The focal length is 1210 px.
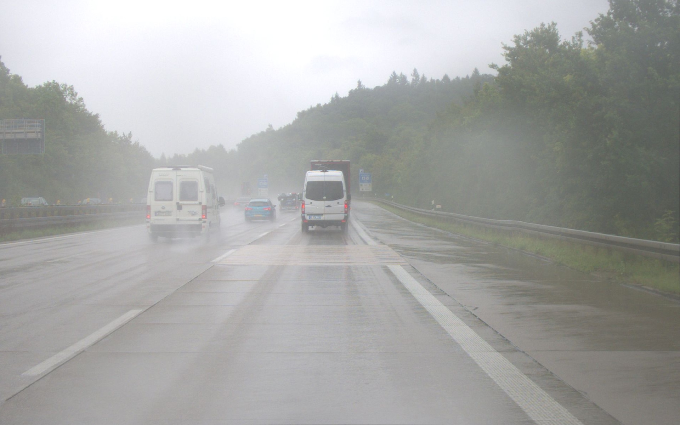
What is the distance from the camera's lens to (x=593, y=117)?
42.6 m

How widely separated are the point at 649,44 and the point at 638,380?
33.6 meters

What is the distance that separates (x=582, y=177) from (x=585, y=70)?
4.15 meters

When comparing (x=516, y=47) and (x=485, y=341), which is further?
(x=516, y=47)

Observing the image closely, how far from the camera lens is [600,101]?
42917mm

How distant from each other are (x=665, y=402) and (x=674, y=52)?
35749 mm

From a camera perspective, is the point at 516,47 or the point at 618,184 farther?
the point at 516,47

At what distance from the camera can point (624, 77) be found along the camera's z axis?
41.1 meters

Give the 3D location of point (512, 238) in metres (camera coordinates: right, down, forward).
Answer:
(5.25, 0.91, 36.40)

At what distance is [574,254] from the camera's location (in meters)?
27.5

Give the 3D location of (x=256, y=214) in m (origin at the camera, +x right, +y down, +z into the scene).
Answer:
(-4.89, 0.38, 72.79)

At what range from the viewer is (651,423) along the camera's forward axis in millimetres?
8109

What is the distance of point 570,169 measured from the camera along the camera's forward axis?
48.8m

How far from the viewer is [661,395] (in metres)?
9.12

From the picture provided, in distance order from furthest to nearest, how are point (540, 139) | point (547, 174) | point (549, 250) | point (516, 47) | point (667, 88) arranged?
point (516, 47)
point (540, 139)
point (547, 174)
point (667, 88)
point (549, 250)

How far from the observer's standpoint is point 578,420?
8.14 meters

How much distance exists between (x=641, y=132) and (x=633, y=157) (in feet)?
2.78

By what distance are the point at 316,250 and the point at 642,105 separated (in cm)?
1514

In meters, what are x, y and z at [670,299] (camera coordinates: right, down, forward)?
(5.24, 1.43, 19.09)

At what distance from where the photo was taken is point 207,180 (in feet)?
124

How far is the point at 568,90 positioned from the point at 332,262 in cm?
1249

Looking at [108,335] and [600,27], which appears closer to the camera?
[108,335]

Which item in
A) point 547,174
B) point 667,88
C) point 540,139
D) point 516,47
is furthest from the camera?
point 516,47
